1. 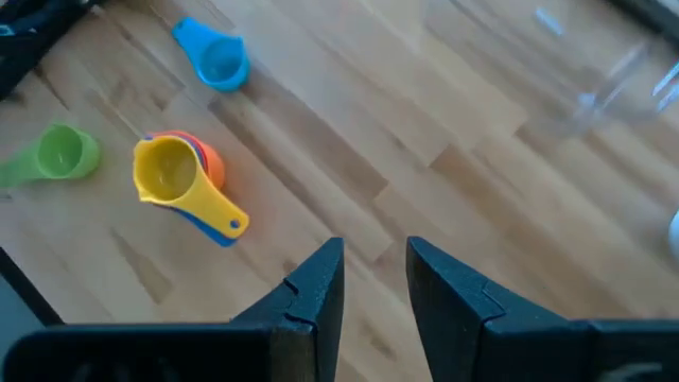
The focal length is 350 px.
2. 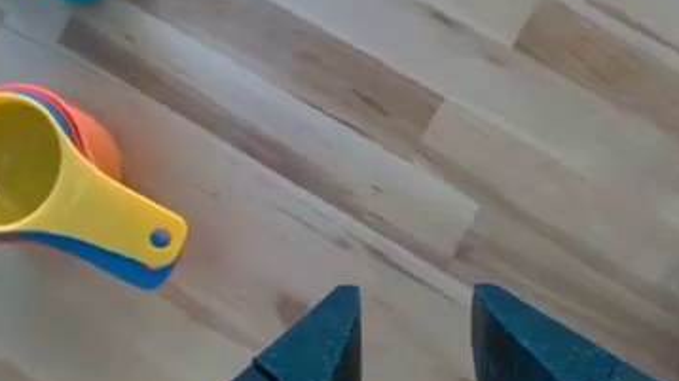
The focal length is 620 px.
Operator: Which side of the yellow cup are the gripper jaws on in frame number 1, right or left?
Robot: right
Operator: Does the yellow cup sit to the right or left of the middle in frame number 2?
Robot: left
